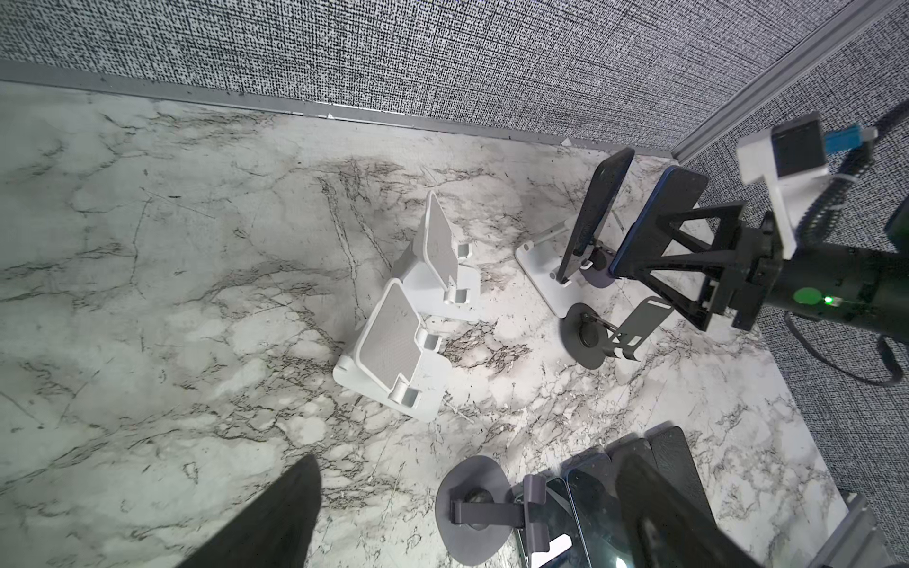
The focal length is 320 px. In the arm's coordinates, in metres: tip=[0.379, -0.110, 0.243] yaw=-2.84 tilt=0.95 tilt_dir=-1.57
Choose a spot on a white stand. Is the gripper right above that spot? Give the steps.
White stand: pixel (450, 297)
Where the gripper would land: (364, 455)
Error right in the picture ≈ 0.061 m
Error up in the picture ≈ 0.137 m
Picture right, in the arm's axes = (cos(yaw), sin(yaw)) = (cos(-2.84), sin(-2.84)) = (-0.955, -0.297)
Picture up, in the arm's axes = (-sin(yaw), cos(yaw)) = (0.297, -0.955)
Move = error right · picture right + error up · picture up = 0.061 · (-0.955, -0.297) + 0.137 · (0.297, -0.955) = (-0.018, -0.149) m
Target = tip + move = (0.379, -0.110) + (-0.018, -0.149) = (0.361, -0.259) m
Length of the move = √((-0.018)² + (-0.149)²) = 0.150 m
Lined up (within 0.02 m)? 0.150 ≥ 0.02, so no
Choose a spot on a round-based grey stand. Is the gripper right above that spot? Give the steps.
Round-based grey stand: pixel (475, 482)
Where the gripper would land: (364, 455)
Error right in the picture ≈ 0.112 m
Error up in the picture ≈ -0.024 m
Picture right, in the arm's axes = (cos(yaw), sin(yaw)) = (cos(-2.84), sin(-2.84)) = (-0.955, -0.297)
Picture up, in the arm's axes = (-sin(yaw), cos(yaw)) = (0.297, -0.955)
Move = error right · picture right + error up · picture up = 0.112 · (-0.955, -0.297) + (-0.024) · (0.297, -0.955) = (-0.114, -0.010) m
Target = tip + move = (0.379, -0.110) + (-0.114, -0.010) = (0.265, -0.120) m
Length of the move = √((-0.114)² + (-0.010)²) = 0.114 m
Lined up (within 0.02 m)? 0.114 ≥ 0.02, so no
